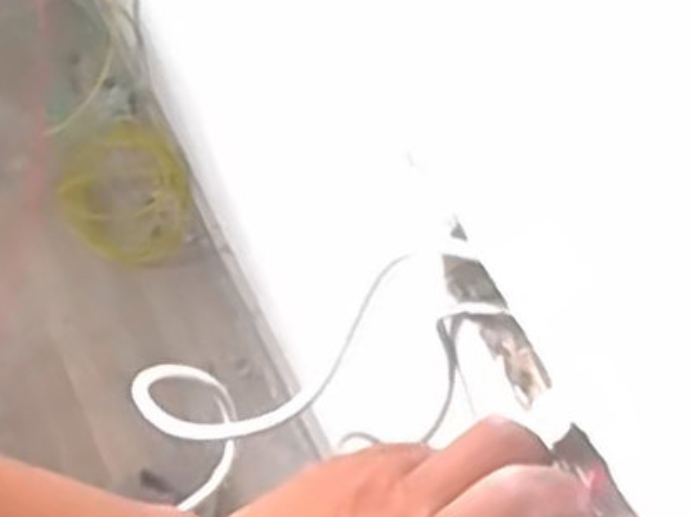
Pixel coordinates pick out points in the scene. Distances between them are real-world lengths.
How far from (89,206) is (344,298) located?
0.31m

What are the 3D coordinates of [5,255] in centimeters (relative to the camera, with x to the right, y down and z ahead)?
(-40.5, -0.4, 139.2)

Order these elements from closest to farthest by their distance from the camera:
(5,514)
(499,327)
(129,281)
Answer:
1. (5,514)
2. (499,327)
3. (129,281)

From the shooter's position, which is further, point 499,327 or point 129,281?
point 129,281

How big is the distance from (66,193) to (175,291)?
0.562ft

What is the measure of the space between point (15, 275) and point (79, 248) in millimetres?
83

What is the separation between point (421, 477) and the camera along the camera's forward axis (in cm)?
41.4

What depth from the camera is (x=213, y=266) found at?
4.759 ft

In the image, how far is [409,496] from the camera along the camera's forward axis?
0.41 meters

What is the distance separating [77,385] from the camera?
4.298 ft

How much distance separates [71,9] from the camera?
146.0 cm

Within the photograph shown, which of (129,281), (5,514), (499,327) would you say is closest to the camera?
(5,514)

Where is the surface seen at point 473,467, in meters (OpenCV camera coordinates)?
(0.044, 0.072, 0.413)

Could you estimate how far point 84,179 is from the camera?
1.36 meters

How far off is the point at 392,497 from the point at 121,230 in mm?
1007

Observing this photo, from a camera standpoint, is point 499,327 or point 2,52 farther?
point 2,52

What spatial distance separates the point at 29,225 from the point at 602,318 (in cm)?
67.8

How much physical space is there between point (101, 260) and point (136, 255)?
41mm

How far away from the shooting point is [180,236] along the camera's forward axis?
4.728 ft

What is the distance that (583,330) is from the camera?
1.21 meters

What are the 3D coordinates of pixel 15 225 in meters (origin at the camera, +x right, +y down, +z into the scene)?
(-0.398, -0.040, 1.409)

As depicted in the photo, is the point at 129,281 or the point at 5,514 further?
the point at 129,281

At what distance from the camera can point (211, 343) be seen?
4.457ft
